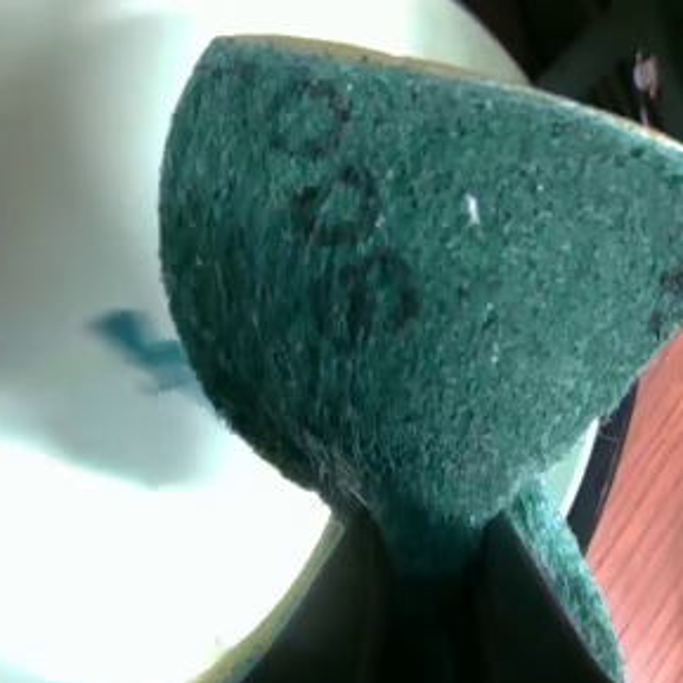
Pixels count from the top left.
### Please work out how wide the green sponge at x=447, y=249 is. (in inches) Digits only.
2.4

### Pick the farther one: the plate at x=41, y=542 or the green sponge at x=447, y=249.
plate

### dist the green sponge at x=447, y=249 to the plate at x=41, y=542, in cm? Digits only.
12.4

